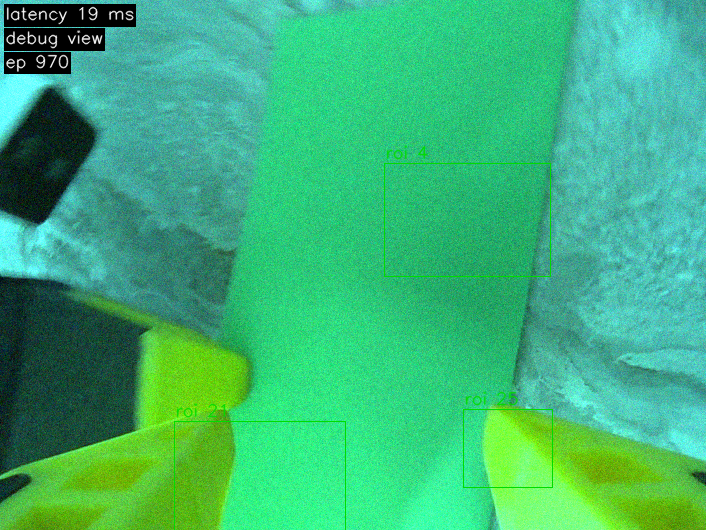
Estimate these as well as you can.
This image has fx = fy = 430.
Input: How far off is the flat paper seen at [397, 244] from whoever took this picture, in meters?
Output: About 0.138 metres
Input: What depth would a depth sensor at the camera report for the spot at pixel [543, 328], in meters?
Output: About 0.117 metres
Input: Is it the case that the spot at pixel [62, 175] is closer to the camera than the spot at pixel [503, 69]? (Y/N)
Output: N
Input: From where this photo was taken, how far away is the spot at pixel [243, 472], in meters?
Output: About 0.163 metres
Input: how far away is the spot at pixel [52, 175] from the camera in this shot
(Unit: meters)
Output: About 0.150 metres
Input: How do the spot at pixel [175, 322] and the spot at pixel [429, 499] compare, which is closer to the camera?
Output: The spot at pixel [429, 499]
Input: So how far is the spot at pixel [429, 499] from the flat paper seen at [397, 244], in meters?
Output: About 0.079 metres
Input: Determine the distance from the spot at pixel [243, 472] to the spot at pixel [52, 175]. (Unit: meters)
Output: About 0.128 metres
